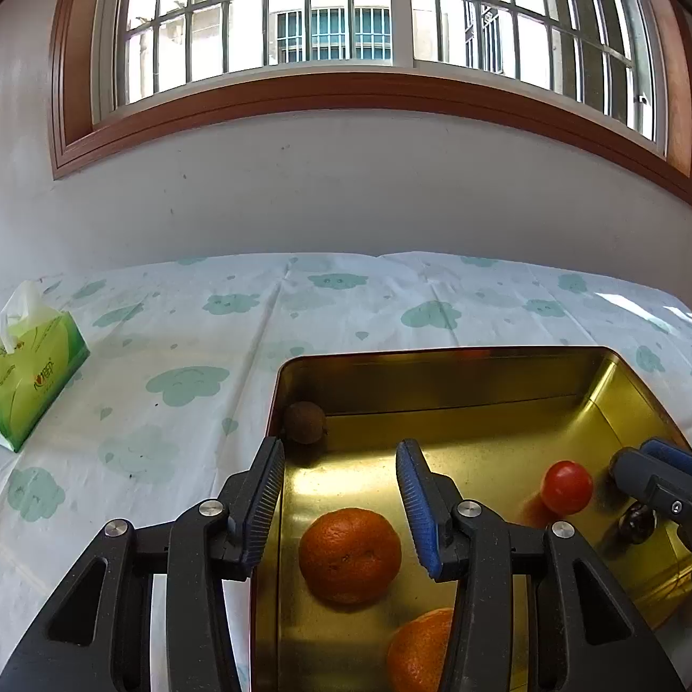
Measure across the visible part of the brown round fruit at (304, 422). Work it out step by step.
Real size ~ 2.4 cm
Opposite edges: (304, 401), (304, 444)
Size in pixels = 444 - 401 = 43 px
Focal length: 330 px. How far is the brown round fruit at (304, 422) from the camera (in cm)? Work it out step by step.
Depth = focal length * real size / size in pixels = 330 * 2.4 / 43 = 18.4 cm
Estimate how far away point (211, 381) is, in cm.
23.3
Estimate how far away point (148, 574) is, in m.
0.062
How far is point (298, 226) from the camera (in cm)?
53.4
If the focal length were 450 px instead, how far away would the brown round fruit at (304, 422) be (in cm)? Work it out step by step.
Depth = focal length * real size / size in pixels = 450 * 2.4 / 43 = 25.1 cm
